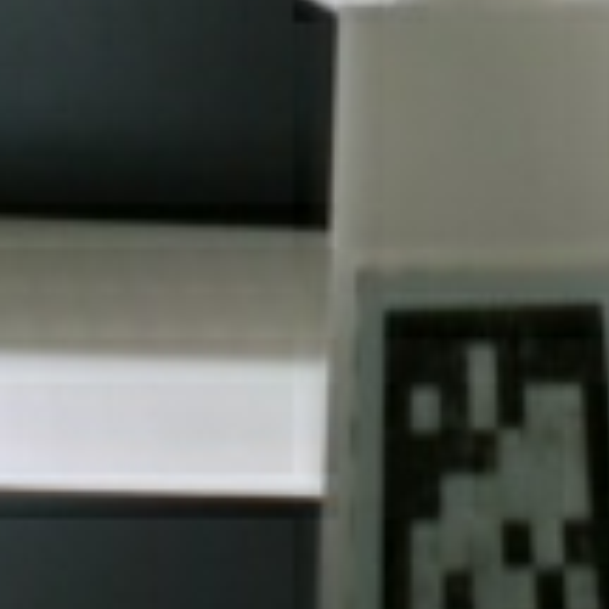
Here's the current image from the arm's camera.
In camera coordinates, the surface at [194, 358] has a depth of seven inches.
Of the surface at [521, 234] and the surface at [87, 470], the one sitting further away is the surface at [87, 470].
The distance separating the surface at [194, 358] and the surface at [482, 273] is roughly five inches.
